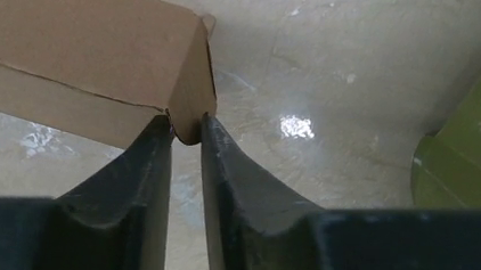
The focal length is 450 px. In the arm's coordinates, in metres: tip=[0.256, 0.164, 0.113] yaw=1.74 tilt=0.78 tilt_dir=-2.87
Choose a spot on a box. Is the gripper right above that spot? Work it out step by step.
Box: pixel (25, 40)
Where the gripper would land: (183, 124)
Gap right in the image ≈ -0.048 m
Gap up in the image ≈ 0.027 m
Image right, in the arm's axes = (cos(yaw), sin(yaw)) = (cos(1.74), sin(1.74)) = (-0.168, 0.986)
Image up, in the arm's axes = (-sin(yaw), cos(yaw)) = (-0.986, -0.168)
Move = gap right × image right + gap up × image up = -0.048 × (-0.168, 0.986) + 0.027 × (-0.986, -0.168) = (-0.019, -0.052) m
Target = tip + move = (0.256, 0.164) + (-0.019, -0.052) = (0.237, 0.112) m
Length of the move = √((-0.019)² + (-0.052)²) = 0.055 m
Lined up (within 0.02 m)? 0.055 ≥ 0.02, so no
